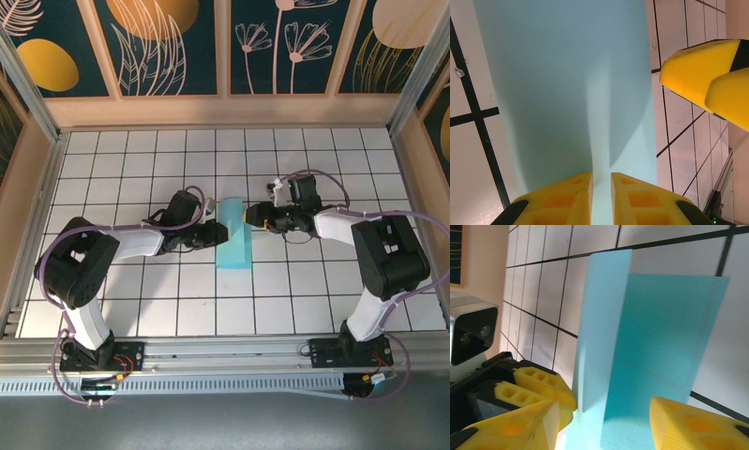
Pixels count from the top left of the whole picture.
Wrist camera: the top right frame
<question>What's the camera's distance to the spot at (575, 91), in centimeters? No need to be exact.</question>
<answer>Roughly 13 cm from the viewpoint.</answer>
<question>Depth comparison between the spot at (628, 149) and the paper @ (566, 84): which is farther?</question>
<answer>The spot at (628, 149) is more distant.</answer>
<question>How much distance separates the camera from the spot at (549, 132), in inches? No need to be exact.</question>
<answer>Roughly 5 in from the viewpoint.</answer>
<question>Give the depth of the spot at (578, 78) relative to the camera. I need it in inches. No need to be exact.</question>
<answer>The depth is 5 in.</answer>
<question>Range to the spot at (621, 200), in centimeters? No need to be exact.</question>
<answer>Around 6 cm.</answer>
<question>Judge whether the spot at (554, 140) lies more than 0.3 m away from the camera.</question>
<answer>no</answer>
